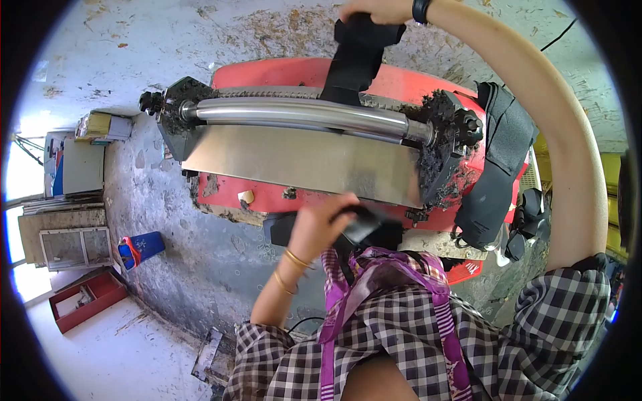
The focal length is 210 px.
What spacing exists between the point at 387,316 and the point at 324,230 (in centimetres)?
14.9

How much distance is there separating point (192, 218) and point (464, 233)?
1.694 m

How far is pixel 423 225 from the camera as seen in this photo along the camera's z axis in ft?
1.662

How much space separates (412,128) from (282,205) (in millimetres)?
391

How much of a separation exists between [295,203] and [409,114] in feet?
1.173

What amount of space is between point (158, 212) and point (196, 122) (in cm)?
161.9

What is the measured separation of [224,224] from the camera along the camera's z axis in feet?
4.511

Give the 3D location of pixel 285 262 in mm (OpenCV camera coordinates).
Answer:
(-56, 97, 304)

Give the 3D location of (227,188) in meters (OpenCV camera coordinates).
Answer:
(-0.284, -0.036, 0.574)

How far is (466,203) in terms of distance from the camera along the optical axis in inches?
11.04

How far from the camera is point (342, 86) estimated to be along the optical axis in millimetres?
352

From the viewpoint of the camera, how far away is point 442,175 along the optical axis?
25.8 centimetres

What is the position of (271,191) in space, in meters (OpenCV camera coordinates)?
(-0.137, -0.024, 0.554)

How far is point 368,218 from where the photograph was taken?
33.1 cm

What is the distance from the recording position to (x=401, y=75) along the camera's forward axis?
0.453 metres

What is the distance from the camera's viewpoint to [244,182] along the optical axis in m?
0.567

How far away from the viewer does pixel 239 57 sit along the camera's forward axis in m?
0.748
